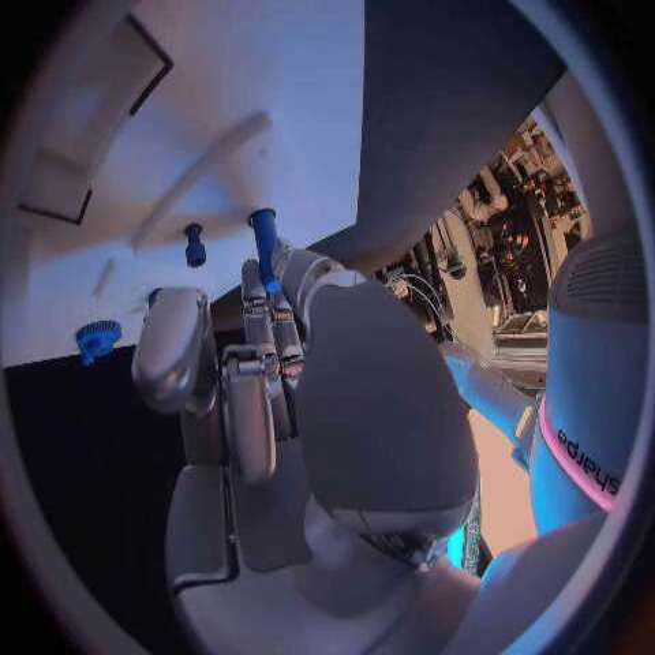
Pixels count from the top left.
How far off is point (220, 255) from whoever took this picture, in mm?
Somewhere near 146 millimeters.

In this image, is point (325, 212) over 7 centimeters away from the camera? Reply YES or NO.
YES

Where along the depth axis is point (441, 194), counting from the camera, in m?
It's about 0.22 meters away.

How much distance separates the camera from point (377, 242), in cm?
Point (377, 242) sits about 34 centimeters away.

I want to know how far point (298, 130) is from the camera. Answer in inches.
3 inches.

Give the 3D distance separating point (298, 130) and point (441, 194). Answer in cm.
Best guess: 25 centimeters.

